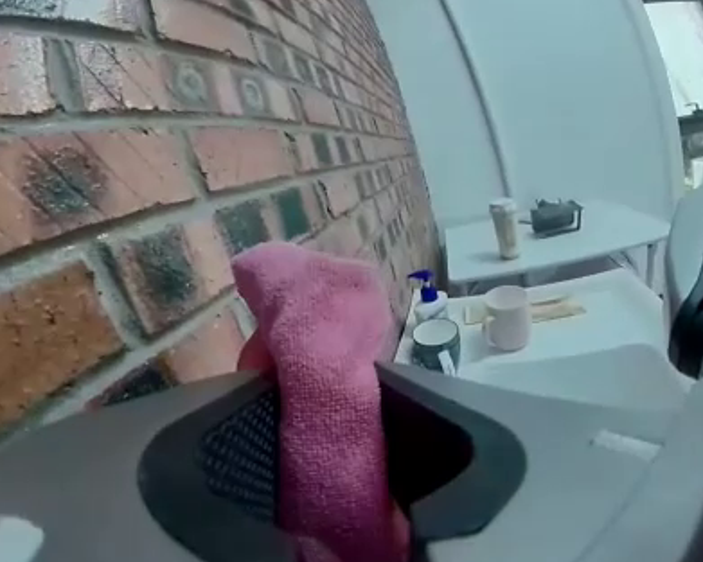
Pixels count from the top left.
- nearer of the surface at column 213, row 6 and the cloth at pixel column 328, row 374: the cloth at pixel column 328, row 374
- nearer of the surface at column 416, row 83 and the surface at column 315, row 8: the surface at column 315, row 8
- nearer of the surface at column 376, row 26 and the surface at column 288, row 360: the surface at column 288, row 360
- true distance the surface at column 376, row 26 to the cloth at pixel column 328, row 374: 61 inches
- camera range to the surface at column 471, row 122: 43 inches
- the surface at column 416, row 83 / the surface at column 288, row 360 distance: 57 inches
- estimated depth of the surface at column 542, row 184: 44 inches
- measured distance the surface at column 315, row 8 to the surface at column 471, row 122: 40 inches
